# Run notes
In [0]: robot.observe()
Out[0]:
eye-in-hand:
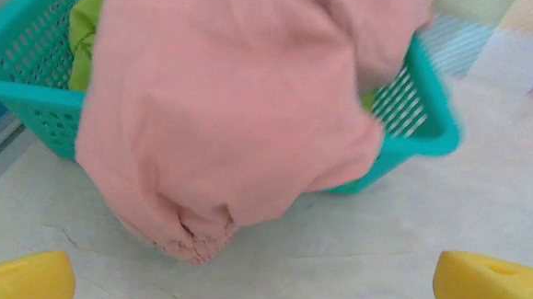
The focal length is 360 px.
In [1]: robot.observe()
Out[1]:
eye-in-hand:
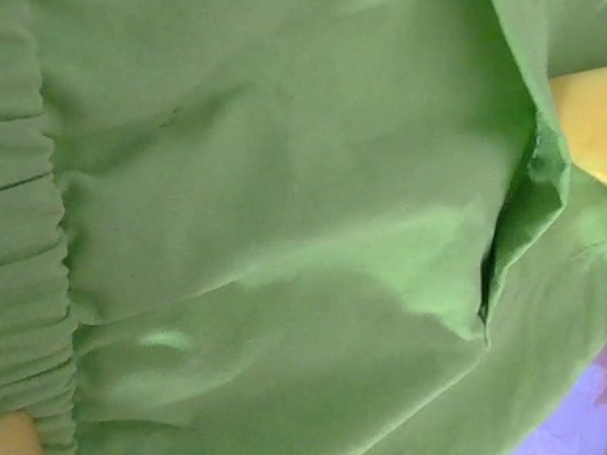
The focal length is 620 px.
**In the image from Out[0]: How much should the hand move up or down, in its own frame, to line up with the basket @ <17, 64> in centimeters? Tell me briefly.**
Shift 0.1cm up to line up.

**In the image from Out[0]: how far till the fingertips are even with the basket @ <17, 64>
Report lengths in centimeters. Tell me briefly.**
19.9cm ahead.

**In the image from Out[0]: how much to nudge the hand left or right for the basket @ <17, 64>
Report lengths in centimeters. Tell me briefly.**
Looks like 17.7cm to the left.

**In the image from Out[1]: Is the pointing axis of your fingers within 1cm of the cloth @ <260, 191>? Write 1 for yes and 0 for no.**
0

